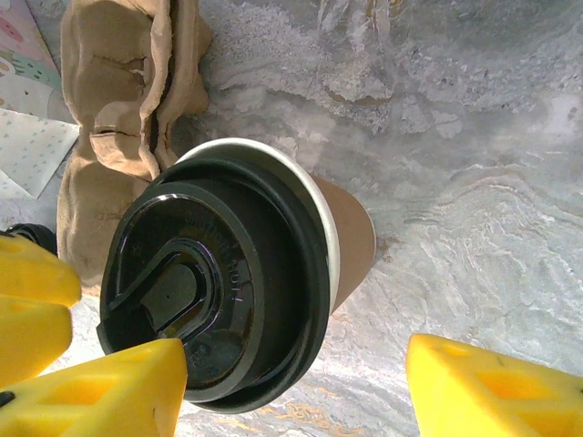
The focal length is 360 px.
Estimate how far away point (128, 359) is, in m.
0.078
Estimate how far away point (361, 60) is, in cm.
19.8
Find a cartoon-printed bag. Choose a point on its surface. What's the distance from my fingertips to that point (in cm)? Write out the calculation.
Where the fingertips would meet: pixel (296, 353), depth ≈ 9.3 cm
Cartoon-printed bag: pixel (39, 131), depth ≈ 30.1 cm
Ahead = object depth − fingertip depth = 30.1 − 9.3 = 20.8 cm
Right of the fingertips ≈ -21.7 cm
Down from the fingertips ≈ -11.0 cm
Total distance = √(ahead² + right² + down²) = √(20.8² + (-21.7)² + (-11.0)²) = 32.0 cm
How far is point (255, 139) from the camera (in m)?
0.234
